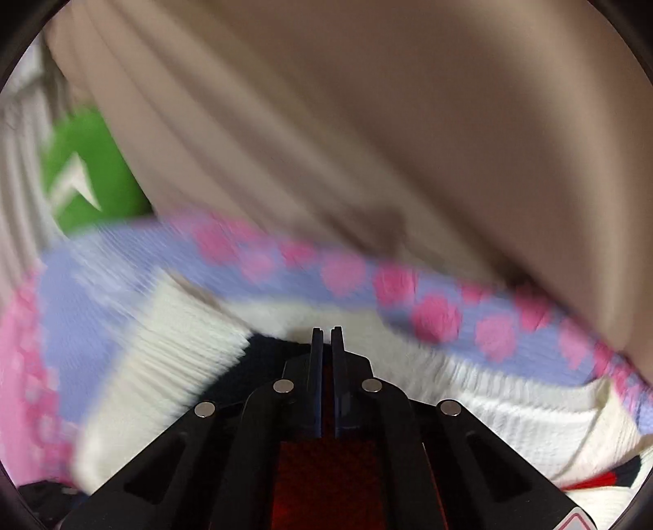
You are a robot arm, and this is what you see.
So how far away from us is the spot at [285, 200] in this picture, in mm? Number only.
186
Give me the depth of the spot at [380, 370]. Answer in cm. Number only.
12.1
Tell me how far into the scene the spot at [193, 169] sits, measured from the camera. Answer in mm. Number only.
215
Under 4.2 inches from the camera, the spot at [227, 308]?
no
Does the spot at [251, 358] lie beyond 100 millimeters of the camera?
yes
